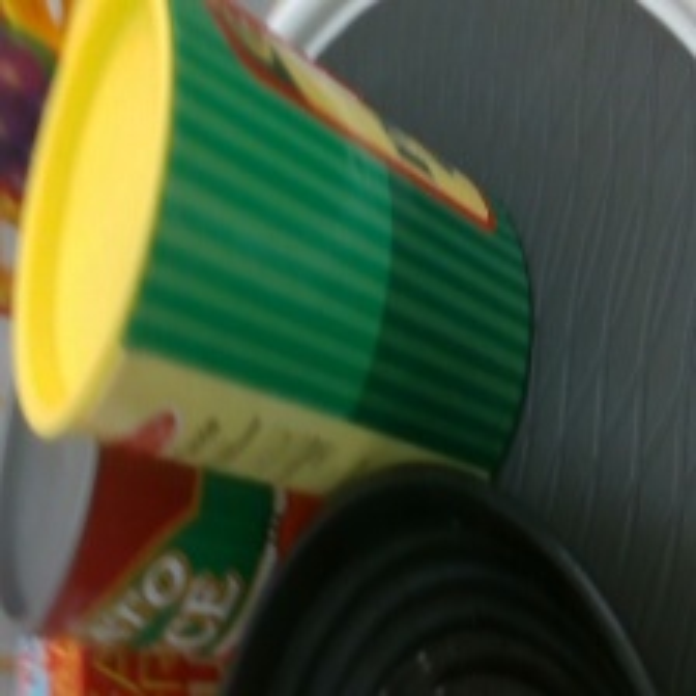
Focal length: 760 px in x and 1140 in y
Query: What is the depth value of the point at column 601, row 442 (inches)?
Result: 6.8
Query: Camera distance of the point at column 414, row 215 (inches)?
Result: 6.4
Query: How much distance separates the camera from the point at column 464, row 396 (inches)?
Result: 6.9
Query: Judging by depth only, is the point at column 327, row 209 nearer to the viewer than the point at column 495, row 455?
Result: Yes.
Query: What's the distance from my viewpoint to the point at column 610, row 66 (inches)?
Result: 7.3
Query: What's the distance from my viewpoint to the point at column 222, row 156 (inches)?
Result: 5.2
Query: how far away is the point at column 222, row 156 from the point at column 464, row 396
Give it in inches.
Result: 2.8
